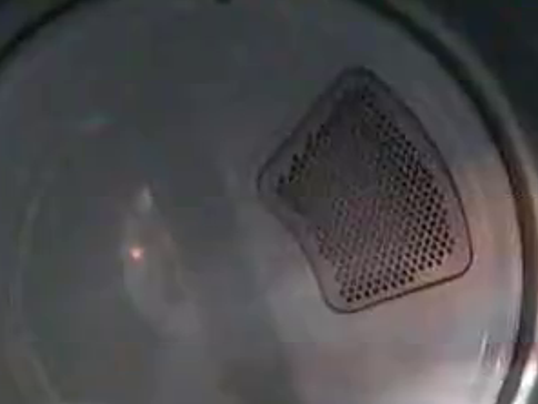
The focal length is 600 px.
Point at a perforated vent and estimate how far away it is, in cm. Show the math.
Pixel: (368, 190)
Opposite edges: (311, 109), (420, 287)
Size in pixels = √((420 − 311)² + (287 − 109)²) = 209 px
Physical size ≈ 22.1 cm
Depth = focal length × physical size / size in pixels = 600 × 22.1 / 209 = 63.4 cm
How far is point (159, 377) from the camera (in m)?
0.644
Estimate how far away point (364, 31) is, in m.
0.585
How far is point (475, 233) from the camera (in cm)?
63.8
